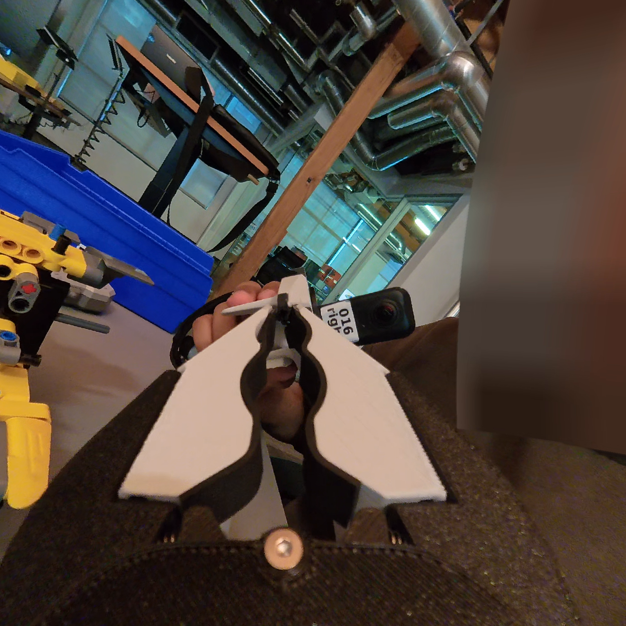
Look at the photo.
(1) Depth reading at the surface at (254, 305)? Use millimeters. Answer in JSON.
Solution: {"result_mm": 198}
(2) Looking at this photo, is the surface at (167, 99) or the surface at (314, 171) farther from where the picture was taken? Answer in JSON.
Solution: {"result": "surface at (314, 171)"}
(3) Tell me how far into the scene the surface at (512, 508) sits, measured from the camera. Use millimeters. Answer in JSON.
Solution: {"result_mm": 62}
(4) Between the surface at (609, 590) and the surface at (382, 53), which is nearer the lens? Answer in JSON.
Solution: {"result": "surface at (609, 590)"}
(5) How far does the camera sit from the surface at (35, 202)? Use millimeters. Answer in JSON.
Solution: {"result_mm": 366}
